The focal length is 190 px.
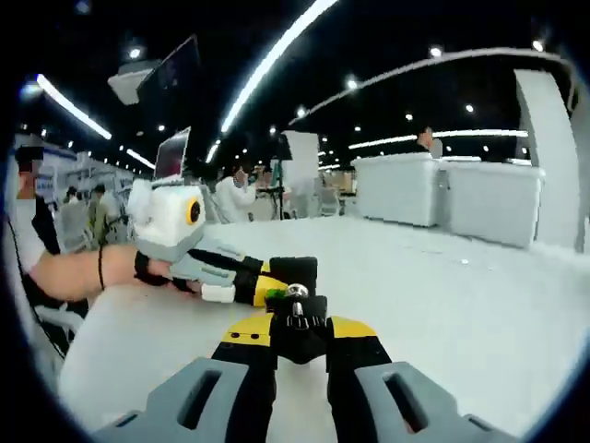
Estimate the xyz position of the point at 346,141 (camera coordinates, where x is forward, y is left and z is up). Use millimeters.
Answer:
(5094, -1168, 2276)

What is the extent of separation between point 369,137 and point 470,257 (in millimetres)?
5271

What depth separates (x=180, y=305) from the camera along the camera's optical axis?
0.166 m

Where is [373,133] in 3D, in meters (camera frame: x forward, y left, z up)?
(4.690, -1.881, 2.424)

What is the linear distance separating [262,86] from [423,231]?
12.333 ft

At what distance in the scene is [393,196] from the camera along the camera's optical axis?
75.9 centimetres

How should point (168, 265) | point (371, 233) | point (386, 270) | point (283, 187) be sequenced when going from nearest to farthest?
1. point (168, 265)
2. point (386, 270)
3. point (371, 233)
4. point (283, 187)

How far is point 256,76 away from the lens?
2.197 meters

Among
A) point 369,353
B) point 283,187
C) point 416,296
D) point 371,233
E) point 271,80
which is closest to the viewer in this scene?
point 369,353

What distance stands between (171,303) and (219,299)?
7.5cm

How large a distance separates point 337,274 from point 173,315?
22.7cm

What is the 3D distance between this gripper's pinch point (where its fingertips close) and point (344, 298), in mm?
98

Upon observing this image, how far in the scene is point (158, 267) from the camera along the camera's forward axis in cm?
14.7

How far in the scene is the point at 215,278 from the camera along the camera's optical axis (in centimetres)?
16.2

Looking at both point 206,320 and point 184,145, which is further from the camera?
point 184,145

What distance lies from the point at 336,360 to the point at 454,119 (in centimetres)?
512.5

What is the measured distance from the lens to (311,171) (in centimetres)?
506.0

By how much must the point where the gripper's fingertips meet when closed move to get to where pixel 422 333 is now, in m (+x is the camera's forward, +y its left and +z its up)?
(0.007, -0.098, -0.048)

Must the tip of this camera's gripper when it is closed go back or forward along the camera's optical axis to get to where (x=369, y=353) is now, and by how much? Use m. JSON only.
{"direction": "back", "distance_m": 0.066}

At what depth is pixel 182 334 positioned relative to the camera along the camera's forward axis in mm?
125

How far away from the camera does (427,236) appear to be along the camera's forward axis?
20.43 inches

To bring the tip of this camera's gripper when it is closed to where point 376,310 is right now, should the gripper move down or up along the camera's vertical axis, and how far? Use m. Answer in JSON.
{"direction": "down", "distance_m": 0.039}

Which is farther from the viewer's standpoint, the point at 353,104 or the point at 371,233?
the point at 353,104

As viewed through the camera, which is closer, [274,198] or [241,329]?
[241,329]

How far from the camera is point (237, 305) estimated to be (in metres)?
0.189

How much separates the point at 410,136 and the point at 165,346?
18.825ft

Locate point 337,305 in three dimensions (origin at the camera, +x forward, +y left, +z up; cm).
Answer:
(19.9, -3.6, -9.1)
